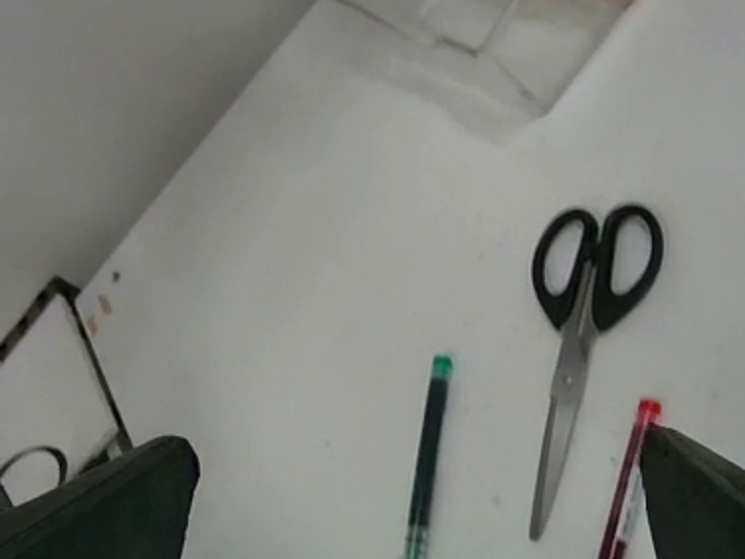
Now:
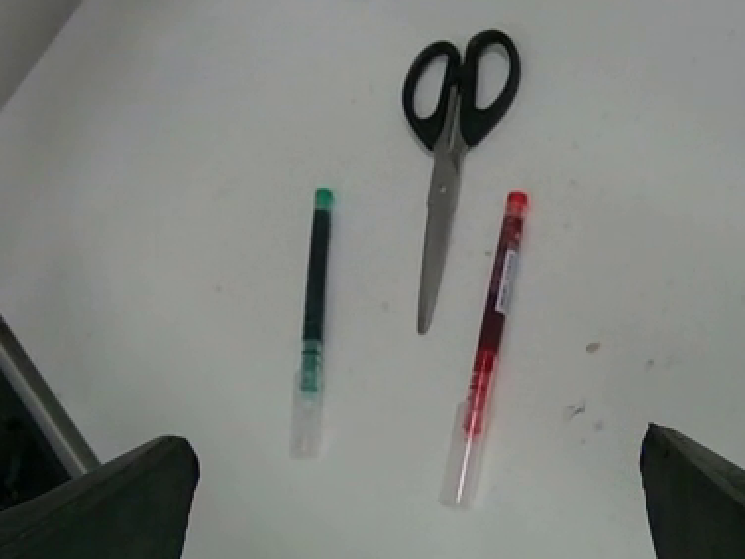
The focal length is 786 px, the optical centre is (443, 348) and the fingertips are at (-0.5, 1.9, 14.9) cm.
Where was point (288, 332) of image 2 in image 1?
[394, 507]
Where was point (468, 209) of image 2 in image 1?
[595, 405]
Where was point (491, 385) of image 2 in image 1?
out of view
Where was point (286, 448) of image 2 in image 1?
out of view
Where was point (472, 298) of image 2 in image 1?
[592, 510]
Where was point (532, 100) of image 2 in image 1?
[672, 287]
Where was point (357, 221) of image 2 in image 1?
[475, 394]
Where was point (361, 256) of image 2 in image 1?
[476, 437]
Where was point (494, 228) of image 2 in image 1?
[621, 435]
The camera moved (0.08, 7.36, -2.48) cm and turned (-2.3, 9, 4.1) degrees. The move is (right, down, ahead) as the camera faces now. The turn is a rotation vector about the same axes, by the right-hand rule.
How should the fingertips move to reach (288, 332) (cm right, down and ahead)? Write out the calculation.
In image 1: (394, 507)
Lens distortion: small
Corrected for the turn = (394, 507) rotated by (2.3, -9, -4.1) degrees = (279, 485)
Shift in y = 485 − 332 = 153 px
Pixels from centre = 485 − 348 = 137 px
Depth = (focal length × move down − pixels from centre × move ahead) / shift = (786 × 7.36 − 137 × (-2.48)) / 153 = (5784.96 − (-339.76)) / 153 = 6124.72 / 153 = 40.0 cm
Right of the camera = (x − centre x) × depth / focal length = (288 − 443) × 40.0 / 786 = -7.9 cm
Down from the camera = (y − centre y) × depth / focal length = (332 − 348) × 40.0 / 786 = -0.8 cm
From the fingertips = (right, down, depth) − fingertips = (-7.9, -0.8, 40.0) − (-0.5, 1.9, 14.9) = (-7.4, -2.7, 25.1) cm
Would the fingertips close on that exact spot? no
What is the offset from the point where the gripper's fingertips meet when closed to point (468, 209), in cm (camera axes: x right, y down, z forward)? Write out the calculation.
In image 1: (595, 405)
Lens distortion: small
Corrected for the turn = (595, 405) rotated by (2.3, -9, -4.1) degrees = (472, 366)
Shift in y = 366 − 209 = 157 px
Pixels from centre = 366 − 348 = 18 px
Depth = (focal length × move down − pixels from centre × move ahead) / shift = (786 × 7.36 − 18 × (-2.48)) / 157 = (5784.96 − (-44.64)) / 157 = 5829.6 / 157 = 37.1 cm
Right of the camera = (x − centre x) × depth / focal length = (468 − 443) × 37.1 / 786 = 1.2 cm
Down from the camera = (y − centre y) × depth / focal length = (209 − 348) × 37.1 / 786 = -6.6 cm
From the fingertips = (right, down, depth) − fingertips = (1.2, -6.6, 37.1) − (-0.5, 1.9, 14.9) = (1.7, -8.5, 22.2) cm
Would the fingertips close on that exact spot? no
